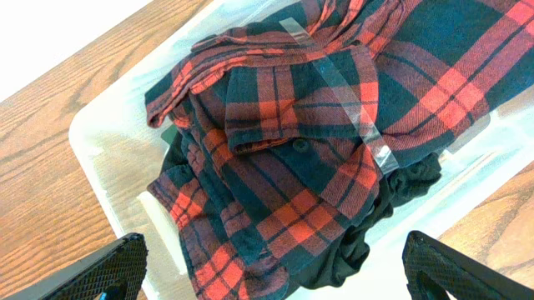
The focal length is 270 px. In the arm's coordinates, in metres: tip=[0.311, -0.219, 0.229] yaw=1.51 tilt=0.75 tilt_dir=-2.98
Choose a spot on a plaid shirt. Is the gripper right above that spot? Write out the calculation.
Plaid shirt: pixel (269, 187)
Where the gripper would land: (292, 237)
Error right in the image ≈ -0.014 m
Error up in the image ≈ 0.031 m
Image right, in the arm's axes = (cos(yaw), sin(yaw)) = (cos(1.51), sin(1.51)) = (0.061, 0.998)
Image up, in the arm's axes = (-sin(yaw), cos(yaw)) = (-0.998, 0.061)
Move = error right · image right + error up · image up = -0.014 · (0.061, 0.998) + 0.031 · (-0.998, 0.061) = (-0.032, -0.012) m
Goal = tip + move = (0.311, -0.219) + (-0.032, -0.012) = (0.279, -0.231) m
Length of the move = √((-0.032)² + (-0.012)²) = 0.034 m
Lined up (within 0.02 m)? 0.034 ≥ 0.02, so no
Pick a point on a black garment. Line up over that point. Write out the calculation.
Black garment: pixel (409, 182)
Where the gripper would land: (292, 237)
Error right in the image ≈ 0.088 m
Error up in the image ≈ 0.040 m
Image right, in the arm's axes = (cos(yaw), sin(yaw)) = (cos(1.51), sin(1.51)) = (0.061, 0.998)
Image up, in the arm's axes = (-sin(yaw), cos(yaw)) = (-0.998, 0.061)
Move = error right · image right + error up · image up = 0.088 · (0.061, 0.998) + 0.040 · (-0.998, 0.061) = (-0.035, 0.090) m
Goal = tip + move = (0.311, -0.219) + (-0.035, 0.090) = (0.276, -0.129) m
Length of the move = √((-0.035)² + 0.090²) = 0.097 m
Lined up to begin with (within 0.02 m)? 0.097 ≥ 0.02, so no
